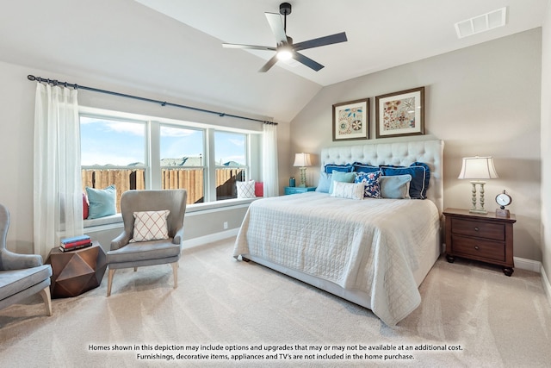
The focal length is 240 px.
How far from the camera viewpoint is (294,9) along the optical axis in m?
2.41

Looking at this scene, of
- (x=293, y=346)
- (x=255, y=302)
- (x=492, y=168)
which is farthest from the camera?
(x=492, y=168)

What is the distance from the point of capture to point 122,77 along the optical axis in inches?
116

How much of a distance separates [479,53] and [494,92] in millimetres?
580

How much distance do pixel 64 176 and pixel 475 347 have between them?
13.0 ft

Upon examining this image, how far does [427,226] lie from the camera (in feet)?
8.70

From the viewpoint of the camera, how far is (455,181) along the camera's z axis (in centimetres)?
331

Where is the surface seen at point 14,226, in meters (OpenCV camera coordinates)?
(-2.67, 0.43, 2.42)

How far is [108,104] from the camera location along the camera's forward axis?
294 centimetres

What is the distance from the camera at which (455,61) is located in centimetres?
329

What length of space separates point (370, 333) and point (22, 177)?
3.59 m

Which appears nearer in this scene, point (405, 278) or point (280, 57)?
point (405, 278)

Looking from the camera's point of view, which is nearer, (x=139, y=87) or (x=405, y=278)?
(x=405, y=278)

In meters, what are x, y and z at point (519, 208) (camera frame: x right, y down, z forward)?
(2.98, 0.29, 2.88)

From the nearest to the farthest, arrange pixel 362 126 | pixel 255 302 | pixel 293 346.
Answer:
pixel 293 346 → pixel 255 302 → pixel 362 126

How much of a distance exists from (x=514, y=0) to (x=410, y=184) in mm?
2105

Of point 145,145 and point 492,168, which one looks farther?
point 145,145

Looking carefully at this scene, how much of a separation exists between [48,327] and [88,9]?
2771 millimetres

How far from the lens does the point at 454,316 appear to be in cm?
192

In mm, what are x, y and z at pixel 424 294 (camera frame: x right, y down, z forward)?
(1441, 1063, 2277)

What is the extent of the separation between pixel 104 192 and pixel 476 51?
5.25 meters

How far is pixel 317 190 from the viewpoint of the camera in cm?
411

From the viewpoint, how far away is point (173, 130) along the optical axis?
3953 mm
